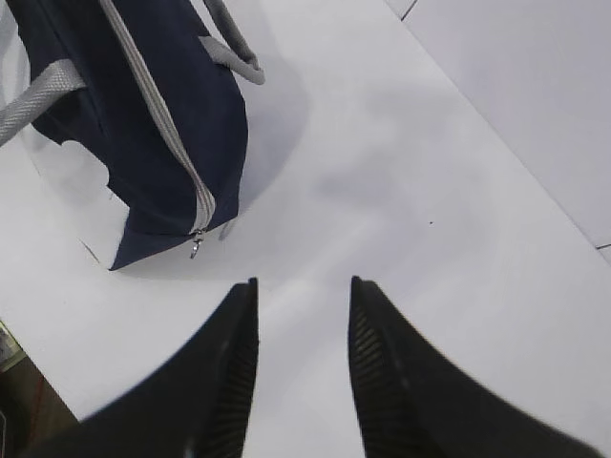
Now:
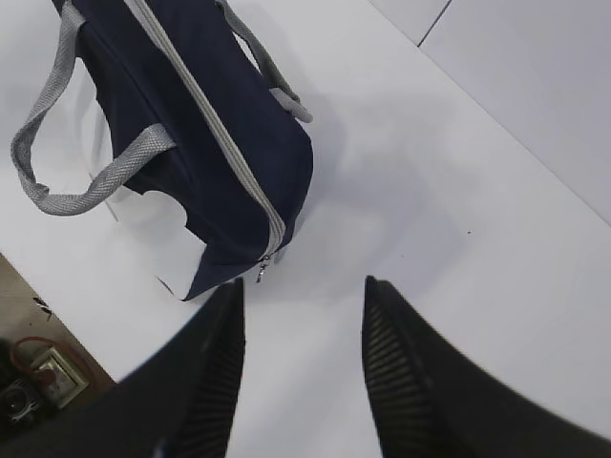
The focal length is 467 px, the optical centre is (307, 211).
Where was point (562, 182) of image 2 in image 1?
[532, 179]
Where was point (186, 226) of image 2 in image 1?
[108, 186]
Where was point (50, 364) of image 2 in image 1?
out of view
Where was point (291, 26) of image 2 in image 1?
out of view
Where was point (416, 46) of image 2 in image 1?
[400, 19]
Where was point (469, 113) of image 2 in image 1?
[444, 97]
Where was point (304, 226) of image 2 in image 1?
[255, 202]
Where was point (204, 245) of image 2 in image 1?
[128, 209]
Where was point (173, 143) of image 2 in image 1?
[82, 84]
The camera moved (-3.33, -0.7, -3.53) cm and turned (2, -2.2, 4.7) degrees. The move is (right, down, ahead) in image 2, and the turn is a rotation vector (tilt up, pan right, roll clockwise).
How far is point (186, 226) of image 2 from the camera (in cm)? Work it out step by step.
In image 1: (108, 186)
Lens distortion: small
With the camera's turn undone = (108, 186) rotated by (-2, 2.2, -4.7) degrees = (128, 218)
Disparity in x = 128 - 186 = -58 px
Pixels from centre = 128 - 307 = -179 px
Depth = (focal length · move right - pixels from centre · move ahead) / disparity = (467 · (-3.33) - (-179) · (-3.53)) / (-58) = (-1555.11 - 631.87) / (-58) = -2186.98 / (-58) = 37.7 cm
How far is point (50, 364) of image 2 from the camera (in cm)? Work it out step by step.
In image 1: out of view, so can't triangulate
Estimated depth ≈ 124.8 cm
